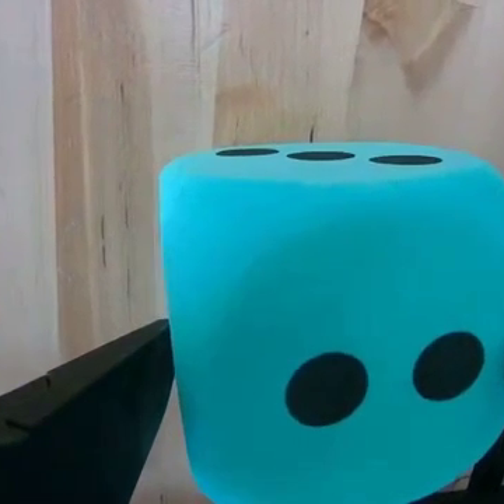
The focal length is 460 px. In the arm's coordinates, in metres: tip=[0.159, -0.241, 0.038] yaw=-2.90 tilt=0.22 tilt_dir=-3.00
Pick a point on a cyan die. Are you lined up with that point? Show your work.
Cyan die: pixel (352, 258)
Spot straight below the gripper: (344, 334)
Gap right in the image ≈ -0.005 m
Gap up in the image ≈ 0.028 m
Image right, in the arm's axes = (cos(yaw), sin(yaw)) = (cos(-2.90), sin(-2.90)) = (-0.971, -0.239)
Image up, in the arm's axes = (-sin(yaw), cos(yaw)) = (0.239, -0.971)
Move = gap right × image right + gap up × image up = -0.005 × (-0.971, -0.239) + 0.028 × (0.239, -0.971) = (0.012, -0.026) m
Goal = tip + move = (0.159, -0.241) + (0.012, -0.026) = (0.171, -0.267) m
Distance to move = √(0.012² + (-0.026)²) = 0.029 m
Lined up (within 0.02 m)? 0.029 ≥ 0.02, so no
